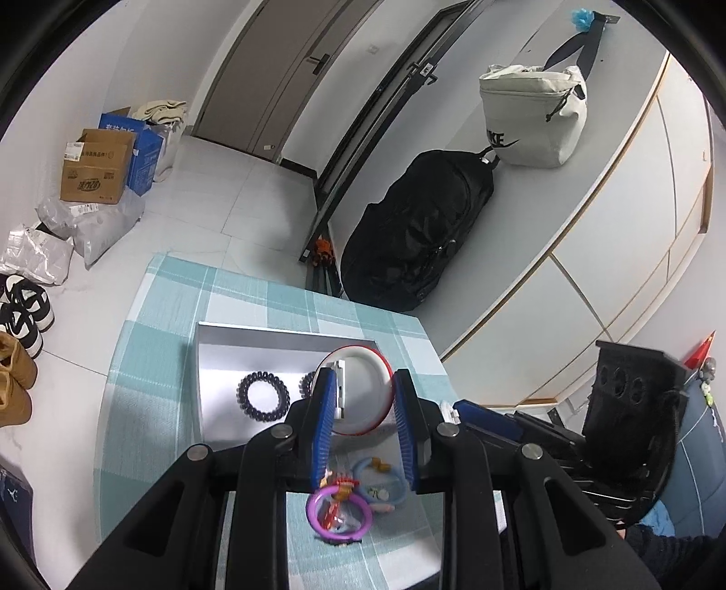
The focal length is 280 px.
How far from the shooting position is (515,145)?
428 millimetres

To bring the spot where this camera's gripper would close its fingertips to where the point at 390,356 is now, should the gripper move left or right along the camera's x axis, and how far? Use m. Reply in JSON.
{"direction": "right", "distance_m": 0.041}

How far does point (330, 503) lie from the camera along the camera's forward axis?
19.7cm

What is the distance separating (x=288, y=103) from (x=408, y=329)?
2.272 meters

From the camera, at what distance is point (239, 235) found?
3.752ft

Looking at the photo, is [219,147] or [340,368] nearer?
[340,368]

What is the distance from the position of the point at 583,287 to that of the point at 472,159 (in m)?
0.455

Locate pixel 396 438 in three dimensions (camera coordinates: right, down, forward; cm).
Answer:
(3.8, 14.5, 29.0)

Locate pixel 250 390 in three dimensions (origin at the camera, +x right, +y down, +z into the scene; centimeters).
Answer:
(-10.4, 7.5, 23.9)

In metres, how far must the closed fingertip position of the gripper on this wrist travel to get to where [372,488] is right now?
0.165

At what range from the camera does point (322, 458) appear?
0.259ft

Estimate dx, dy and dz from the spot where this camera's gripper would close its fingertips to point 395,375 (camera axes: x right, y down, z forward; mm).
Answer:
(15, -7, -14)

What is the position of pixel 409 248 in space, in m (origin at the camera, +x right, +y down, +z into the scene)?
(0.102, -0.130, 0.580)

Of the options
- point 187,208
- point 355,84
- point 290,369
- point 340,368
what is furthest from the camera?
point 355,84

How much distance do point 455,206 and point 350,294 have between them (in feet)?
1.124

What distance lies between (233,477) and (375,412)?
64 mm

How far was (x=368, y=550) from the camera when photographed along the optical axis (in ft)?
0.572

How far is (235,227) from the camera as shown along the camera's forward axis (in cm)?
117.4

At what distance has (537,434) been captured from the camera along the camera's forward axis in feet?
0.556

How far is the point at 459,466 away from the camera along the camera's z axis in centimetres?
6.2

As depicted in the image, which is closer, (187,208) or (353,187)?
(187,208)

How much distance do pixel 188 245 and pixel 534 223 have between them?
3.670 feet

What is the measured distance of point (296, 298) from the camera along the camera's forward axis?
0.379 metres

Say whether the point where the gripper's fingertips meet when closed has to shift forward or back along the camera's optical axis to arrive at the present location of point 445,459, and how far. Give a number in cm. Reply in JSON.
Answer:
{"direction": "back", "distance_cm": 6.1}

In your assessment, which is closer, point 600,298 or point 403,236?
point 403,236

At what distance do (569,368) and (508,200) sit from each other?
976 millimetres

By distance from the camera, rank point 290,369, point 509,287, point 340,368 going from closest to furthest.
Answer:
point 340,368 → point 290,369 → point 509,287
